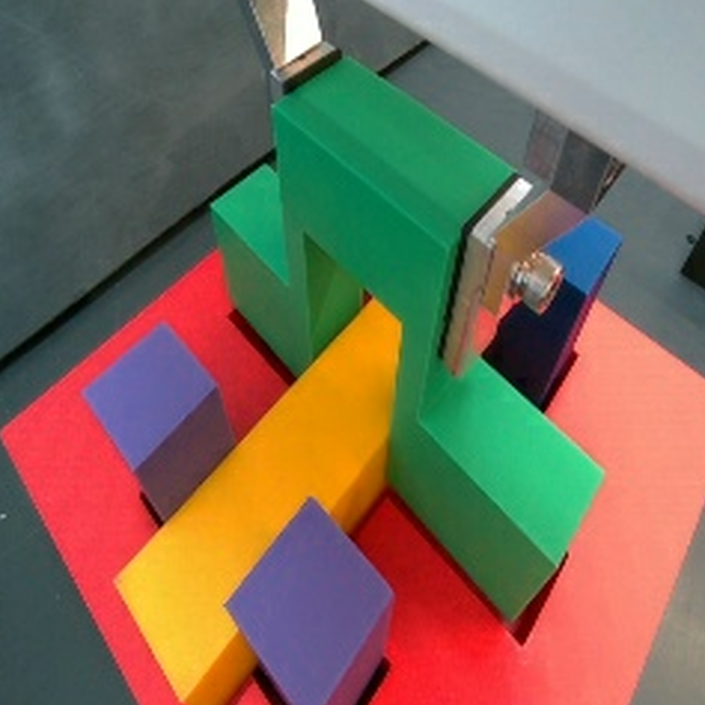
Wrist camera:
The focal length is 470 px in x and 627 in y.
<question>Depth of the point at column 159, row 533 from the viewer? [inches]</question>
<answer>Approximately 5.8in</answer>
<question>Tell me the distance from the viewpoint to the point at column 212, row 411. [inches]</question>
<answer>Approximately 5.7in</answer>
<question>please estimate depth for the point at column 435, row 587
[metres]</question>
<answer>Approximately 0.167m</answer>
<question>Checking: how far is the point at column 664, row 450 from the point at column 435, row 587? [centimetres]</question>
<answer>Approximately 10.8cm</answer>
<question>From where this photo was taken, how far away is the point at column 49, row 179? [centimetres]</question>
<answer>Approximately 28.7cm</answer>
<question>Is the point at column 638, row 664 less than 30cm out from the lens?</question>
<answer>Yes</answer>
